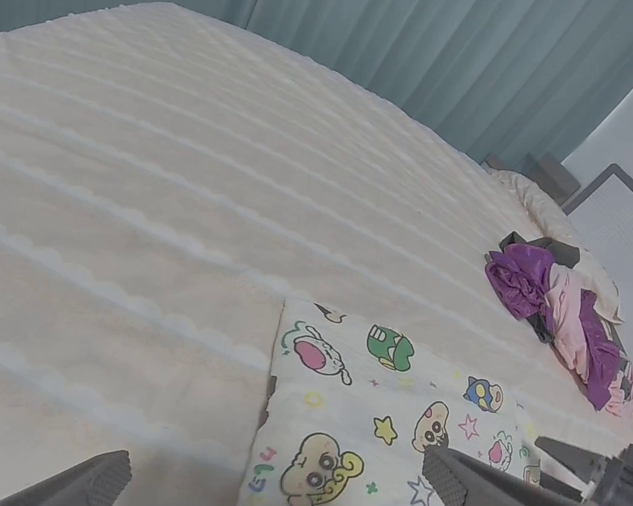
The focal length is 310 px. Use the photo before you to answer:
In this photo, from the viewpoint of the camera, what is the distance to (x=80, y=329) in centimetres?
16.8

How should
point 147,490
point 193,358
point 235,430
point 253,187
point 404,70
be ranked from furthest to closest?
point 404,70 → point 253,187 → point 193,358 → point 235,430 → point 147,490

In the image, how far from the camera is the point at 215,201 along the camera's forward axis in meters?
0.318

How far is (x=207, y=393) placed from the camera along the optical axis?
0.610ft

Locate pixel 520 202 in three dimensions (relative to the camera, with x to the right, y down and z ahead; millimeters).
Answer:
(834, -225, 1190)

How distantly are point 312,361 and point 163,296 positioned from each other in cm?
12.1

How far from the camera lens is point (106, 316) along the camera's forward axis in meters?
0.184

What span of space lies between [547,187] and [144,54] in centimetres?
181.0

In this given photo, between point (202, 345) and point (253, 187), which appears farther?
point (253, 187)

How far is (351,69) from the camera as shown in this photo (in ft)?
4.525

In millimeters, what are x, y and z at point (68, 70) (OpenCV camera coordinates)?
(-372, -305, 371)

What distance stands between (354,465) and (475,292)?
0.405 metres

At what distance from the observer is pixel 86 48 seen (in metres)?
0.450

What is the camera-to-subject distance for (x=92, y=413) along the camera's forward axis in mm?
139

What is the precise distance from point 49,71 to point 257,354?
530 millimetres

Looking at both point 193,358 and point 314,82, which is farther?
point 314,82

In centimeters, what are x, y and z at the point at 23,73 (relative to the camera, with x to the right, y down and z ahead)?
(-42.0, -29.3, 32.0)

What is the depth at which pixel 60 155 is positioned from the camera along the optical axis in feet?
0.843

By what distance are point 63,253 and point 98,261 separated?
29 mm

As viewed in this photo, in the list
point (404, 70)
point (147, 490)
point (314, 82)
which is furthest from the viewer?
point (404, 70)

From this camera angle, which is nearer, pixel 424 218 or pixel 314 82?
pixel 424 218

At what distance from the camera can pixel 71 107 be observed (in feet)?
1.036

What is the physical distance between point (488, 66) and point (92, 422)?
1782 millimetres
